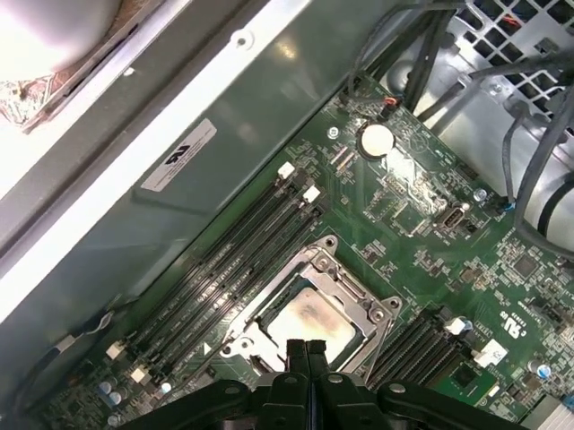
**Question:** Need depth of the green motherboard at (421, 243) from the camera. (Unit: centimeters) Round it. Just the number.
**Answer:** 22

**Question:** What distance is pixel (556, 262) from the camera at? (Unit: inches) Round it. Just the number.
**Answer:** 9

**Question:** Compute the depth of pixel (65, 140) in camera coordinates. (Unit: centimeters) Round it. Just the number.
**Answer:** 8

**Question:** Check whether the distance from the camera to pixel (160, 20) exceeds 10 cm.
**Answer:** Yes

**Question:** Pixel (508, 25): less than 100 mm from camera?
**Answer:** No

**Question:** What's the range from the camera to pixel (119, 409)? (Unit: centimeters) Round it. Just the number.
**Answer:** 22

